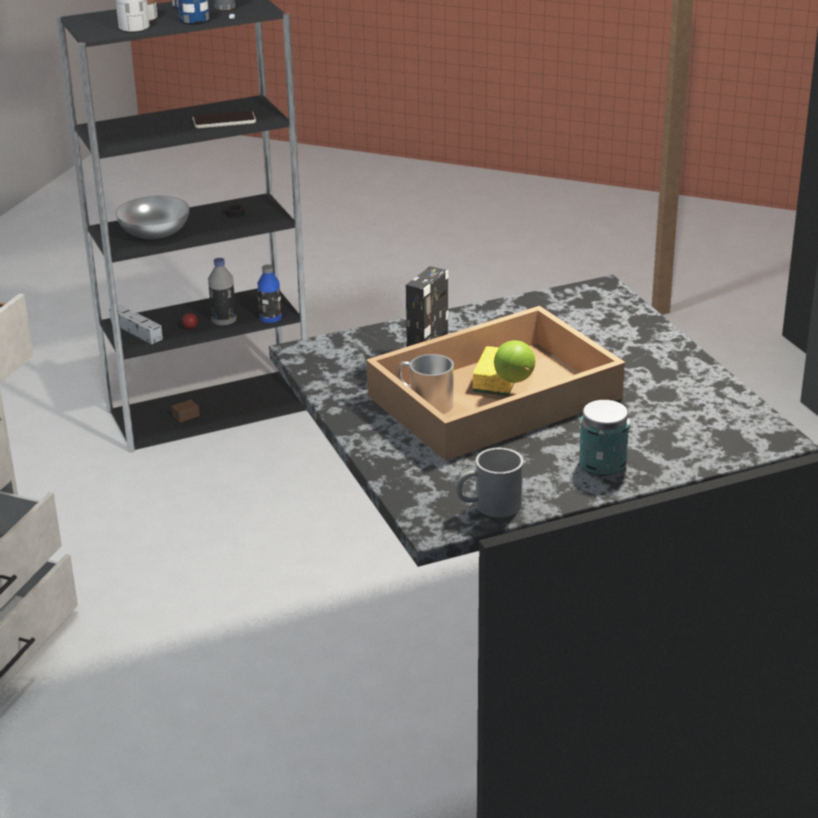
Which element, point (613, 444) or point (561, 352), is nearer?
point (613, 444)

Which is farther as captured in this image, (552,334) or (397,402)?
(552,334)

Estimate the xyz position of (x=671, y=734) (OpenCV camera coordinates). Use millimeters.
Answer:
(414, 512, 2556)

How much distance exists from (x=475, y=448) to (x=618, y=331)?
513 mm

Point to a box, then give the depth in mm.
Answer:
[427, 306], 2947 mm

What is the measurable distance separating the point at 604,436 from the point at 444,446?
0.27 metres

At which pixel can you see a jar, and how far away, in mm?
(604, 438), 2664 mm

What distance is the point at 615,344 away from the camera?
309.7 cm

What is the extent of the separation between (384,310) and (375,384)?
2.29 meters

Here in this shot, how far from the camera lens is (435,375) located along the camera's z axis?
283.4cm

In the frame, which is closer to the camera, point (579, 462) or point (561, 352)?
point (579, 462)

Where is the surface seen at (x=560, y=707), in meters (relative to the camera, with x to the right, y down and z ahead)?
(0.227, 0.447, 2.427)

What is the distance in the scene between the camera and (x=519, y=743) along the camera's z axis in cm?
242.9

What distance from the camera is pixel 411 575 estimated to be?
3.97 m

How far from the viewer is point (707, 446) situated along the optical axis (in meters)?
2.78

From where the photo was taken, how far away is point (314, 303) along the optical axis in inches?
205.71

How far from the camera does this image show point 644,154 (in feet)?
19.34

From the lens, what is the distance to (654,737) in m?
2.54

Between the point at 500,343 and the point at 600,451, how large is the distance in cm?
44.2
